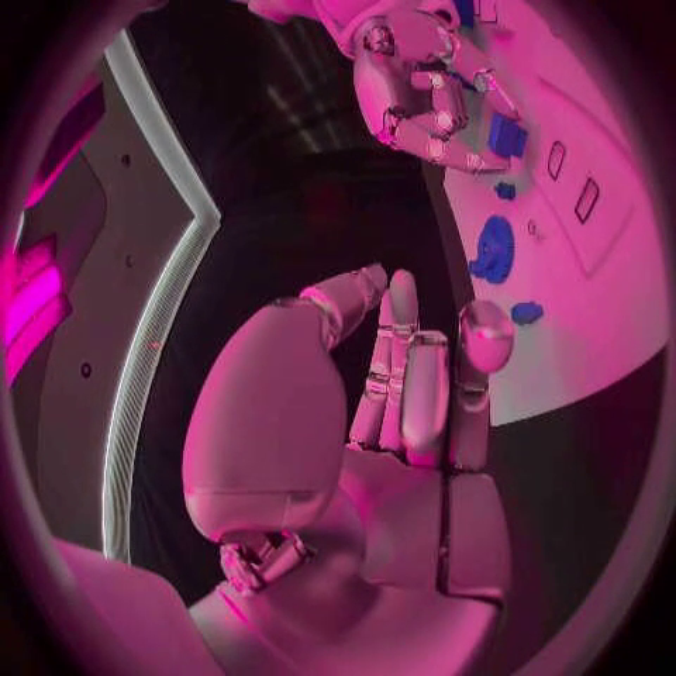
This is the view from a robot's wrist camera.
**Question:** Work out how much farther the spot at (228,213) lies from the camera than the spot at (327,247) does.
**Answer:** 62.1 centimetres more distance.

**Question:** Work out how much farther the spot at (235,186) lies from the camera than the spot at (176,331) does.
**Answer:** 27.6 centimetres more distance.

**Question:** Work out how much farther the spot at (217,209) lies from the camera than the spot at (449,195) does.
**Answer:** 114.6 centimetres more distance.

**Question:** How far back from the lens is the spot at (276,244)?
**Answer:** The camera is 105.3 centimetres from the spot at (276,244).

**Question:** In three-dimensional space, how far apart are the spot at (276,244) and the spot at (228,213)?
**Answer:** Straight line: 100.1 centimetres.

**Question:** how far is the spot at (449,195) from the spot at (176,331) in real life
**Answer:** About 159.3 centimetres, straight-line.

